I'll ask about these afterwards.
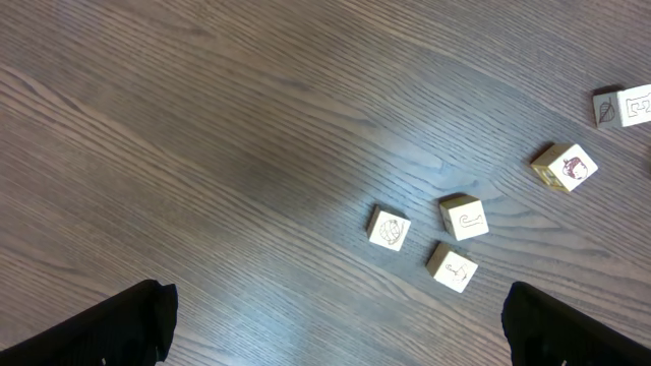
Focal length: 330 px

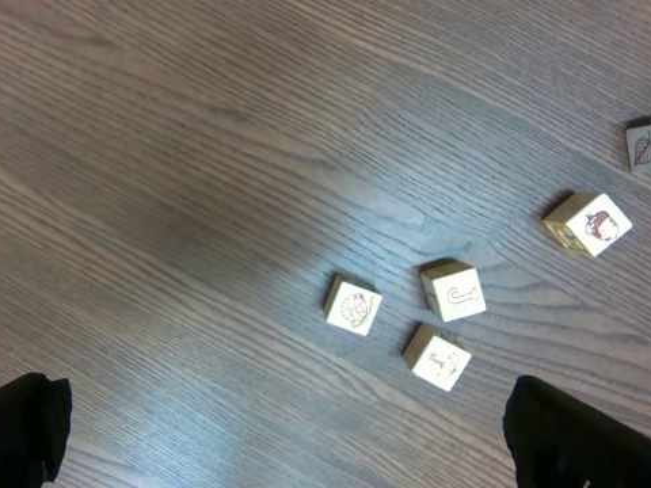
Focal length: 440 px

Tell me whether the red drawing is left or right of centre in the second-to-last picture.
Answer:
Right.
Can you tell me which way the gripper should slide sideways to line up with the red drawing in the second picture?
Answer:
Right.
